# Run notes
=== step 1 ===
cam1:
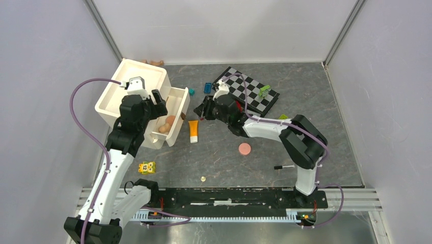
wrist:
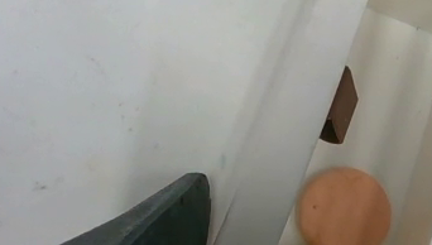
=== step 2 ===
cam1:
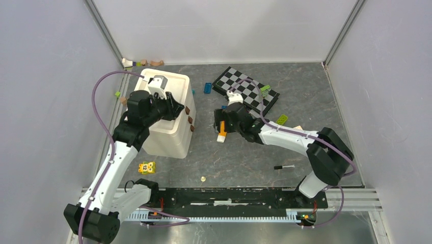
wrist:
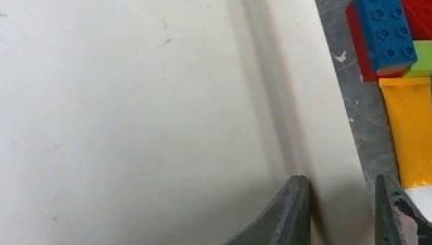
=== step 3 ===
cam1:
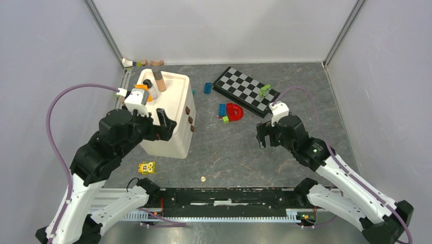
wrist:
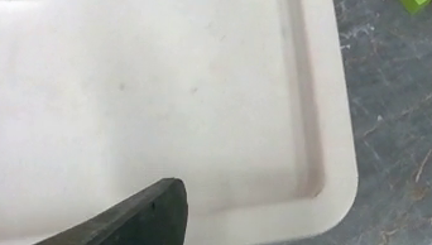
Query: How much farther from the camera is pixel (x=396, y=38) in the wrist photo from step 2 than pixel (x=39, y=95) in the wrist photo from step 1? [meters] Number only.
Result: 0.22
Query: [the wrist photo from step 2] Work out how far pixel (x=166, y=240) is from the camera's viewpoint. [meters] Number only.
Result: 0.16
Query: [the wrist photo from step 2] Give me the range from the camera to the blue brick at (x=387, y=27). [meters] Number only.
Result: 0.39
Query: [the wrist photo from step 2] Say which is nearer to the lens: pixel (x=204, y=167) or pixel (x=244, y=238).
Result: pixel (x=244, y=238)
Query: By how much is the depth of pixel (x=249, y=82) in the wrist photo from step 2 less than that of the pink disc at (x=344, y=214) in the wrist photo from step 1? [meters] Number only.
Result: 0.14
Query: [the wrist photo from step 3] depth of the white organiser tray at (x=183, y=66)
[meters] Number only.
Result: 0.24
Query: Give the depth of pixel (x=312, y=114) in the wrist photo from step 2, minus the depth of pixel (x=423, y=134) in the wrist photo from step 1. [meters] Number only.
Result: -0.16
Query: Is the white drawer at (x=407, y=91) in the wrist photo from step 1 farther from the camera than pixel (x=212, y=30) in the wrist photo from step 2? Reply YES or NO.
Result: YES
